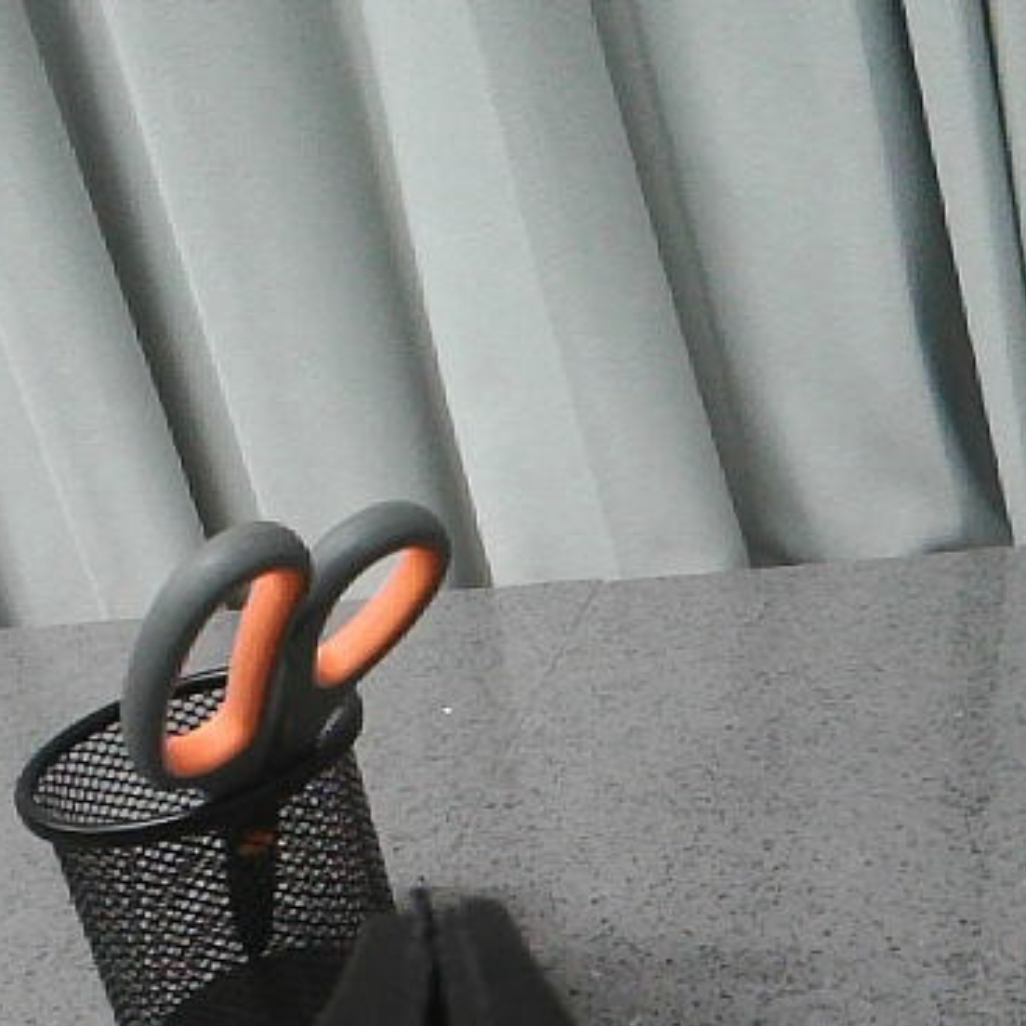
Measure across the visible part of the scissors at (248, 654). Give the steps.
Actual span ≈ 7.3 cm
Endpoints: (149, 782), (360, 512)
Span in the image = √((360 − 149)² + (782 − 512)²) = 343 px
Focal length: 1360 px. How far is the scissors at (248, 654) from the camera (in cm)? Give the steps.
Depth = focal length × actual span / span in the image = 1360 × 7.3 / 343 = 28.9 cm
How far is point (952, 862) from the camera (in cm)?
39.5
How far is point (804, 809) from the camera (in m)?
0.438
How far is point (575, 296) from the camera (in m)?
0.615
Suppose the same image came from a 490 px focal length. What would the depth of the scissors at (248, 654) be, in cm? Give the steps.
Depth = focal length × actual span / span in the image = 490 × 7.3 / 343 = 10.4 cm
